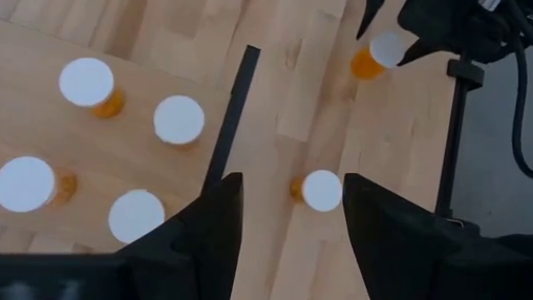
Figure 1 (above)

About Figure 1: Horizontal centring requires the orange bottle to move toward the left.
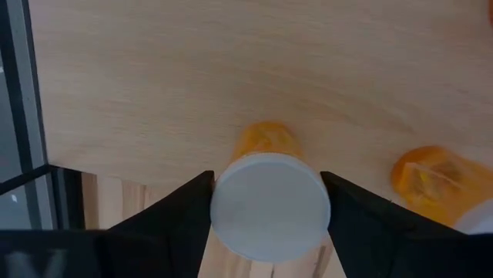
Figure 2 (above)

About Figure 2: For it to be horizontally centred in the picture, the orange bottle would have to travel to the left.
